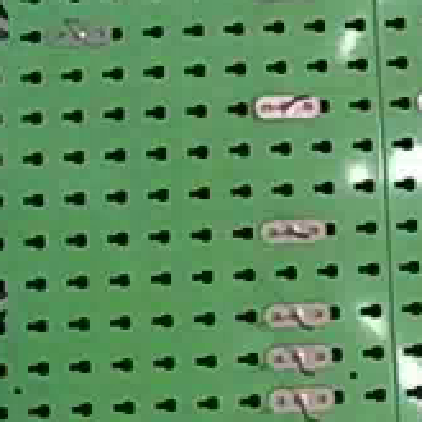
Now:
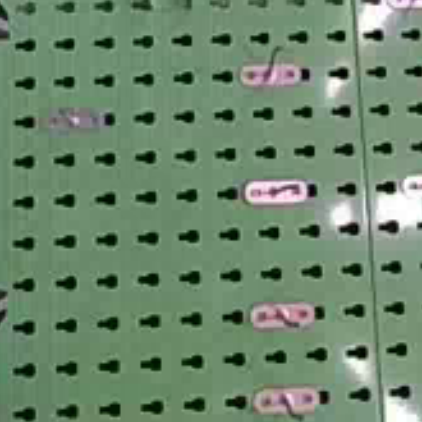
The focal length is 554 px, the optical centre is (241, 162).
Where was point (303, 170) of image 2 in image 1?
[315, 85]
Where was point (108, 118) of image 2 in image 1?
[116, 33]
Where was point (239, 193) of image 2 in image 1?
[249, 108]
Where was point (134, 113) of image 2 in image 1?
[142, 27]
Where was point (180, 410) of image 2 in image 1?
[191, 324]
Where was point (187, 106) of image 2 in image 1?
[197, 19]
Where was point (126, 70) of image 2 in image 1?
out of view
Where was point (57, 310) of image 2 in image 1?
[67, 226]
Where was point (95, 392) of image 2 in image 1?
[107, 306]
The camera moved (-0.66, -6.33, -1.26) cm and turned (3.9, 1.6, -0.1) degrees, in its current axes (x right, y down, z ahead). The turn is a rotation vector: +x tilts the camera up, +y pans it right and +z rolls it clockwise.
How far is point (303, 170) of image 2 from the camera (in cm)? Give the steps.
Same point in image 1: (315, 85)
Lens distortion: small
With the camera's turn undone = (315, 85) rotated by (-3.9, -1.6, 0.1) degrees = (299, 123)
Parallax in y = 123 − 170 = -47 px
Pixels from centre = 123 − 162 = -39 px
Depth = (focal length × move down − pixels from centre × move ahead) ÷ parallax = (554 × (-6.33) − (-39) × (-1.26)) ÷ (-47) = (-3506.82 − 49.14) ÷ (-47) = -3555.96 ÷ (-47) = 75.7 cm
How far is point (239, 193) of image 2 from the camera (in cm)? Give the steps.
Same point in image 1: (249, 108)
Lens distortion: small
With the camera's turn undone = (249, 108) rotated by (-3.9, -1.6, 0.1) degrees = (234, 146)
Parallax in y = 146 − 193 = -47 px
Pixels from centre = 146 − 162 = -16 px
Depth = (focal length × move down − pixels from centre × move ahead) ÷ parallax = (554 × (-6.33) − (-16) × (-1.26)) ÷ (-47) = (-3506.82 − 20.16) ÷ (-47) = -3526.98 ÷ (-47) = 75.0 cm
